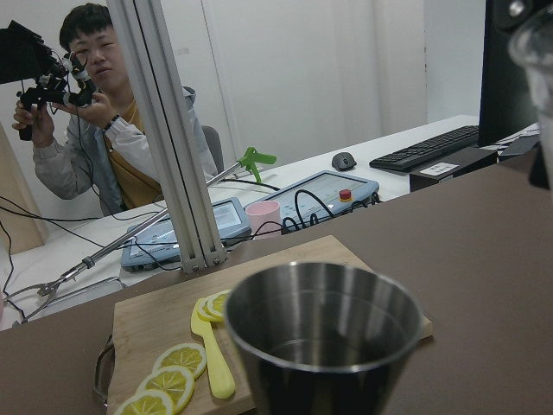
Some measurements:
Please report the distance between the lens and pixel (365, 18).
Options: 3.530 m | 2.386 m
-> 2.386 m
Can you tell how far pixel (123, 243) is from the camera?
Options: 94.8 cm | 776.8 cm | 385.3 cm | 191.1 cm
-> 94.8 cm
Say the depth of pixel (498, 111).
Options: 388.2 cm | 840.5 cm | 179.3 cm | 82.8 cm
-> 82.8 cm
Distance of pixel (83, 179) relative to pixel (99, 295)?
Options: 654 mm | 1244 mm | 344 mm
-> 654 mm
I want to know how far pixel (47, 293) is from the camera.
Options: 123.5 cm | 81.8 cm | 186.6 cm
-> 81.8 cm
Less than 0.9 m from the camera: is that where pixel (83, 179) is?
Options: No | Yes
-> No
